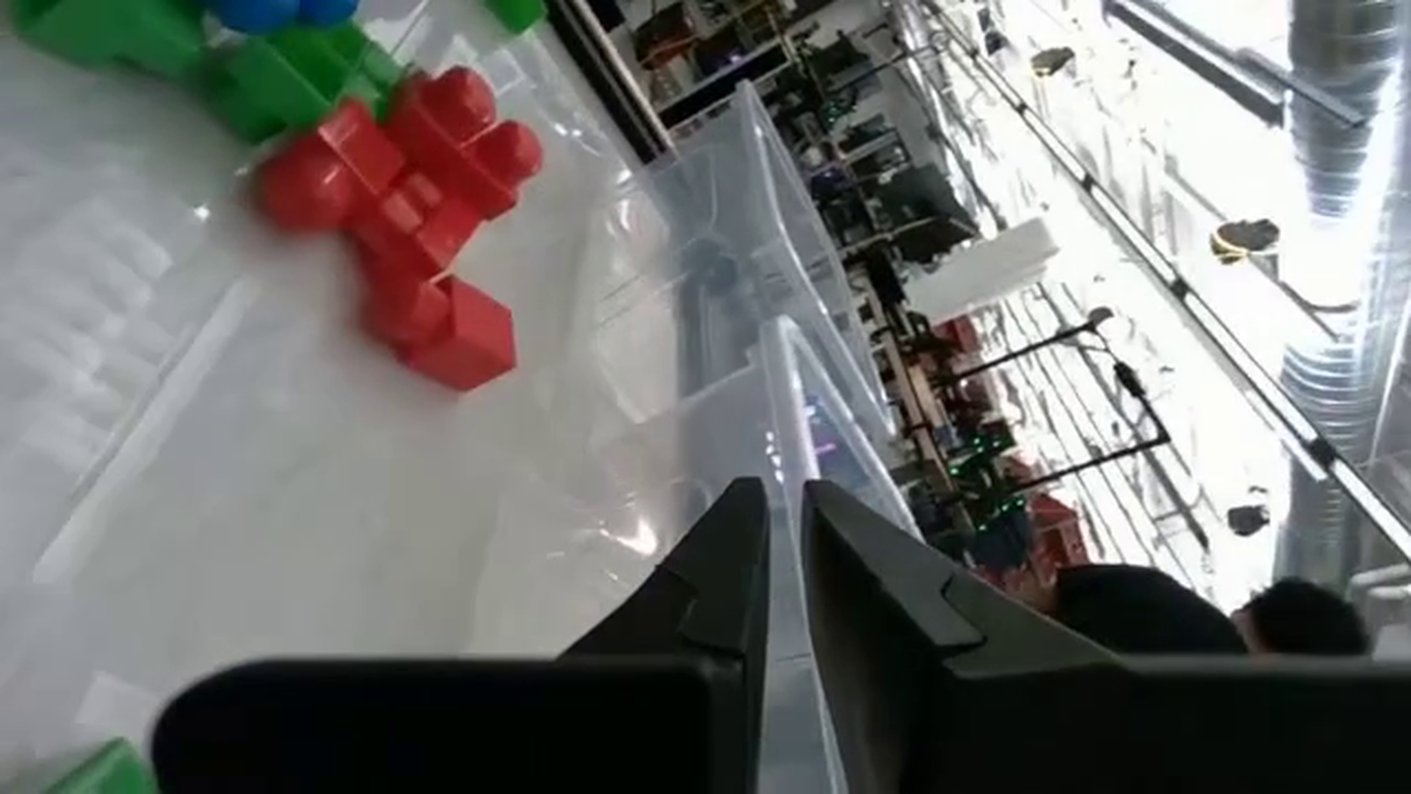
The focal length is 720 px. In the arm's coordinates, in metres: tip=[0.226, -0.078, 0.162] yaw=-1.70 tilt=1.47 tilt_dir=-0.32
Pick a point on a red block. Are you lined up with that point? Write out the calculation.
Red block: at (464, 356)
Spot straight below the gripper: (69, 789)
Offset right in the image ≈ 0.013 m
Offset up in the image ≈ 0.181 m
Image right, in the arm's axes = (cos(yaw), sin(yaw)) = (cos(-1.70), sin(-1.70)) = (-0.129, -0.992)
Image up, in the arm's axes = (-sin(yaw), cos(yaw)) = (0.992, -0.129)
Move = offset right × image right + offset up × image up = 0.013 × (-0.129, -0.992) + 0.181 × (0.992, -0.129) = (0.178, -0.036) m
Goal = tip + move = (0.226, -0.078) + (0.178, -0.036) = (0.404, -0.114) m
Distance to move = √(0.178² + (-0.036)²) = 0.182 m
Lined up (within 0.02 m)? 0.182 ≥ 0.02, so no
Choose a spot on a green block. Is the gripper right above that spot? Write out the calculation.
Green block: at (292, 73)
Spot straight below the gripper: (69, 789)
Offset right in the image ≈ -0.105 m (as if seen from straight overhead; perspective puts the point's pixel right of the landing spot)
Offset up in the image ≈ 0.189 m
Image right, in the arm's axes = (cos(yaw), sin(yaw)) = (cos(-1.70), sin(-1.70)) = (-0.129, -0.992)
Image up, in the arm's axes = (-sin(yaw), cos(yaw)) = (0.992, -0.129)
Move = offset right × image right + offset up × image up = -0.105 × (-0.129, -0.992) + 0.189 × (0.992, -0.129) = (0.201, 0.080) m
Goal = tip + move = (0.226, -0.078) + (0.201, 0.080) = (0.427, 0.002) m
Distance to move = √(0.201² + 0.080²) = 0.216 m
Lined up (within 0.02 m)? 0.216 ≥ 0.02, so no
